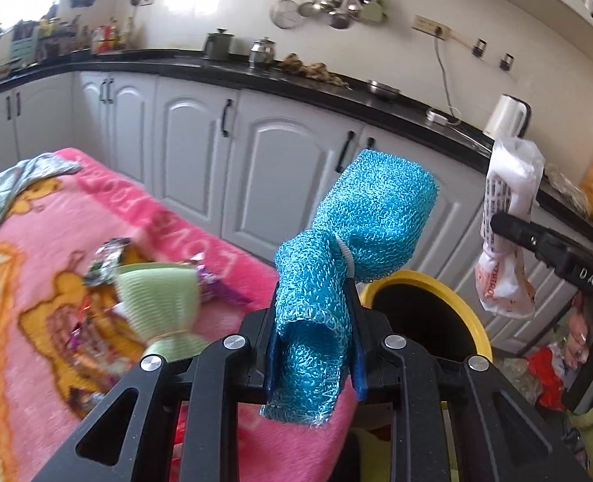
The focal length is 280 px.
What's the length of the vector from point (407, 99) to point (145, 264)? (Unit: cm)
117.5 centimeters
Work out how far point (239, 210) is from the camera's viewpoint. (Unit: cm)
98.1 centimeters
Estimate, in the real 3D scene, the distance from point (250, 412) to point (346, 71). (Unit: cm)
128.6 centimeters
In terms of distance to the camera, which is greater: point (407, 99) or point (250, 412)?
point (407, 99)
